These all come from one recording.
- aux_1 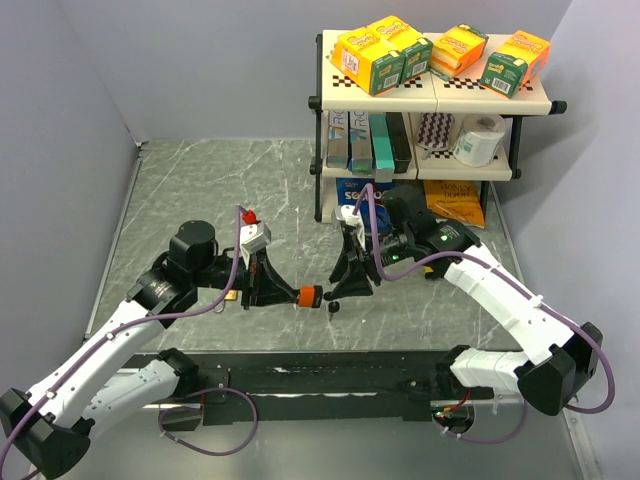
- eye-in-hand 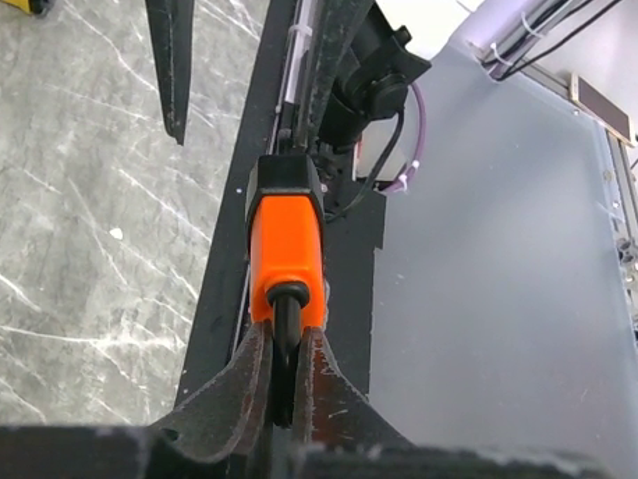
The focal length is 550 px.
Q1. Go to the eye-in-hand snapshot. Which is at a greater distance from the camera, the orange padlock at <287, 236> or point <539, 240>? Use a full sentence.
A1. For the orange padlock at <287, 236> versus point <539, 240>, the deeper object is point <539, 240>.

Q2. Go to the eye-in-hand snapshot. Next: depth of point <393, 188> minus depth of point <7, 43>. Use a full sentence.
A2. The offset in depth of point <393, 188> relative to point <7, 43> is 12.9 cm.

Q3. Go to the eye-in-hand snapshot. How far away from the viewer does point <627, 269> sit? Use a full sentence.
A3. Seen from the camera, point <627, 269> lies at a depth of 72.8 cm.

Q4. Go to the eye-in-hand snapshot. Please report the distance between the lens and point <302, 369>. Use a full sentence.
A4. From where the picture was taken, point <302, 369> is about 10.7 cm away.

